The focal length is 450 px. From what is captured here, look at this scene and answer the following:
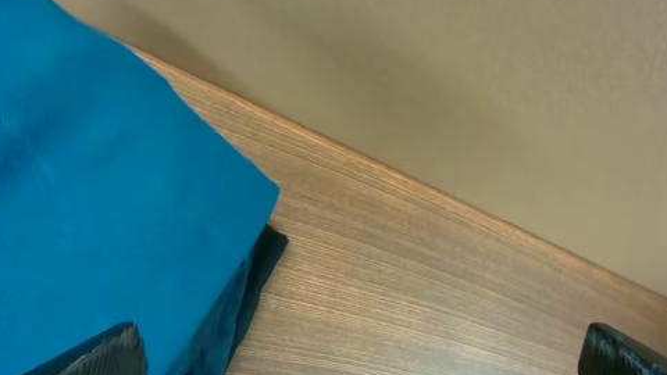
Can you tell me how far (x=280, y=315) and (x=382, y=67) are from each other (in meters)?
0.232

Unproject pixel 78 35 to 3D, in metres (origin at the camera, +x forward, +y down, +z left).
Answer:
(0.234, -0.076, 0.127)

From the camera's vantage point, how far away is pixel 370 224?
1.563 ft

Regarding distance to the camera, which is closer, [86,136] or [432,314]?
[86,136]

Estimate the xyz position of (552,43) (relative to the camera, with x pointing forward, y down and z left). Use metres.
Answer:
(0.301, -0.100, -0.152)

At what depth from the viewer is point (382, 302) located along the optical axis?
0.452 meters

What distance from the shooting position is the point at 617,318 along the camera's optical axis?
61.0 centimetres

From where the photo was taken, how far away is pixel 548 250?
588 millimetres

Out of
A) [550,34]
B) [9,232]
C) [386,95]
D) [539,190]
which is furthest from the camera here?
[539,190]

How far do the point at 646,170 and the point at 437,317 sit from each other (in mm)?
251

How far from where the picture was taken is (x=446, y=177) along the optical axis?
50.4cm

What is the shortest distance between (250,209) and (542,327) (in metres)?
0.432

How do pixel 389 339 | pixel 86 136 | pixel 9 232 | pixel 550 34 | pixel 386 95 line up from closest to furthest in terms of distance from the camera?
pixel 9 232 → pixel 86 136 → pixel 550 34 → pixel 386 95 → pixel 389 339

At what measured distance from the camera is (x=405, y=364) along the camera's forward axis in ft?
1.443

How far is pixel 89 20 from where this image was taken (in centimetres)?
41.0

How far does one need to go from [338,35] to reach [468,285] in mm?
318

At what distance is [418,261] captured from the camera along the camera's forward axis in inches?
19.21

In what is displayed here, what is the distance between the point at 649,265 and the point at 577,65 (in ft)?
1.392

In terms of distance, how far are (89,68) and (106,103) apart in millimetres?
18

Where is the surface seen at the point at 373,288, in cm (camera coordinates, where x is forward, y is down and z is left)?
(45.3, 10.1, -4.0)

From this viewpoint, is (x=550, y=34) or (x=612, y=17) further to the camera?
(x=550, y=34)

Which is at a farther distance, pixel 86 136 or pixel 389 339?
pixel 389 339

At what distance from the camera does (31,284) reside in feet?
0.679
